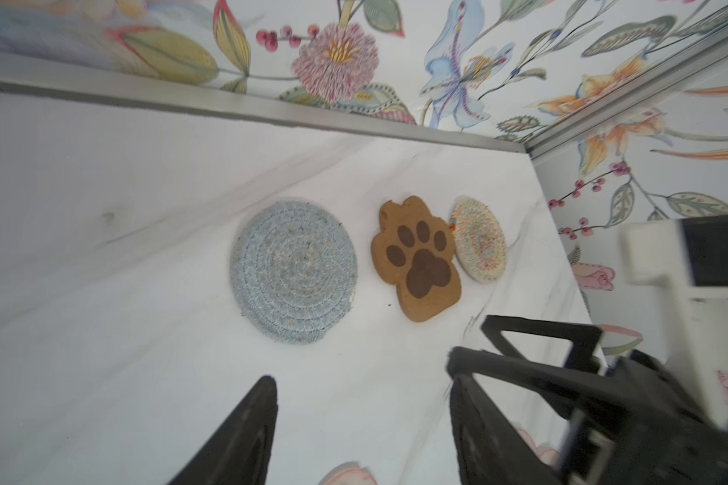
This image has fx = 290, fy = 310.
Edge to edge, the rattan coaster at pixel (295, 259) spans 10cm.
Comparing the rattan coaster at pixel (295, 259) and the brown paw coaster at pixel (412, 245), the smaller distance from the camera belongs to the rattan coaster.
